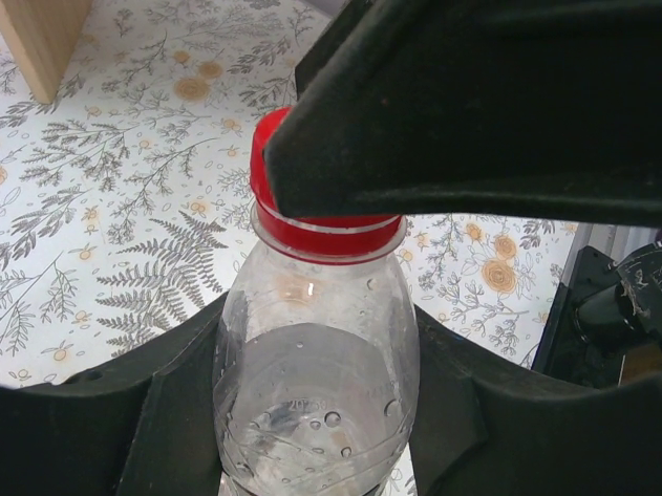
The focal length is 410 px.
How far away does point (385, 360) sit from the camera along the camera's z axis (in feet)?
0.291

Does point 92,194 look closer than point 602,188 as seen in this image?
No

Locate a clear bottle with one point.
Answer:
(314, 396)

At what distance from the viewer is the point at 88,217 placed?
1.219 feet

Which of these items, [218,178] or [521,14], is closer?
[521,14]

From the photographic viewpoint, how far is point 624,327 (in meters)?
0.382

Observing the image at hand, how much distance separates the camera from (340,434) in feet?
0.292

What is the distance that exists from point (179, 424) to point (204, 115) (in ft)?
1.426

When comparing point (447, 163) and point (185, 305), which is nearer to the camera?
point (447, 163)

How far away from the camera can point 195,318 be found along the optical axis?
0.116m

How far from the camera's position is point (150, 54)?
486 mm

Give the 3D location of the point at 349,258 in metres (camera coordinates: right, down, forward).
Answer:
(0.003, 0.002, 0.076)

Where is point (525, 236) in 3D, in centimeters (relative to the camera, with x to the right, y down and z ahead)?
(22.5, -1.3, 48.1)

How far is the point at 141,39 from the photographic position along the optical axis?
1.620 feet

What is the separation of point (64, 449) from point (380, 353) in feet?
0.191

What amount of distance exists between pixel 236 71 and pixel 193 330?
1.544 feet

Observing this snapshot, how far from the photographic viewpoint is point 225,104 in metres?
0.474

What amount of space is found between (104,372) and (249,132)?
416 mm
